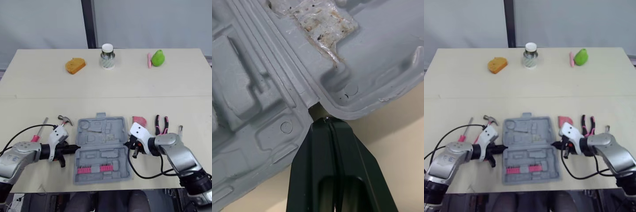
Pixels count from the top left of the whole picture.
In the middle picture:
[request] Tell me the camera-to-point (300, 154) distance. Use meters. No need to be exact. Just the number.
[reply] 0.07
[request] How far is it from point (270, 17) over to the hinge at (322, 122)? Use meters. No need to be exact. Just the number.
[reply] 0.08
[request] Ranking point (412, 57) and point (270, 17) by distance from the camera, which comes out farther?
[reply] point (270, 17)
